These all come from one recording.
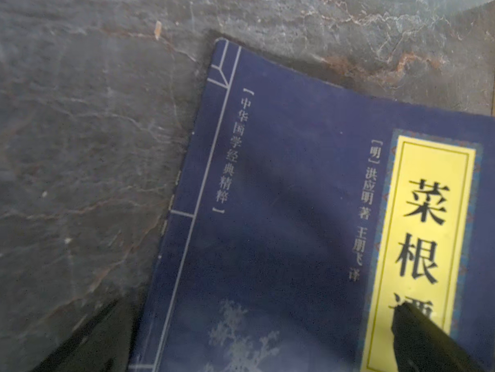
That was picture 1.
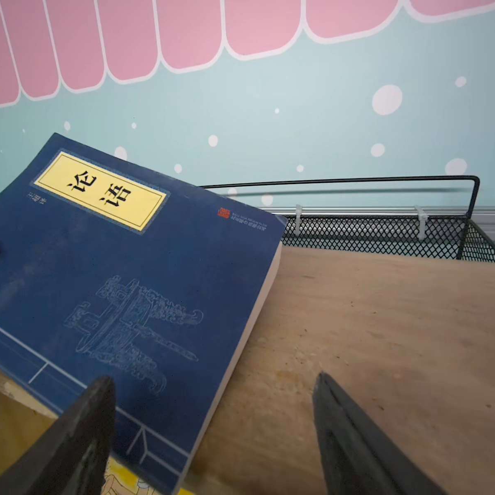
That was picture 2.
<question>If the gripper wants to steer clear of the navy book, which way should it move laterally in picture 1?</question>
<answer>Left</answer>
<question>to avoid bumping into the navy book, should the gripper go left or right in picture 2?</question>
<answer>Right</answer>
